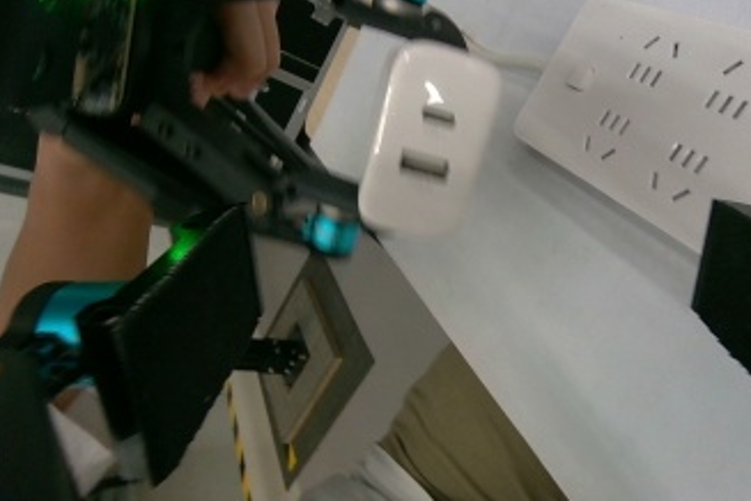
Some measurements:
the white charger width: 3cm
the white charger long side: 5cm
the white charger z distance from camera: 13cm
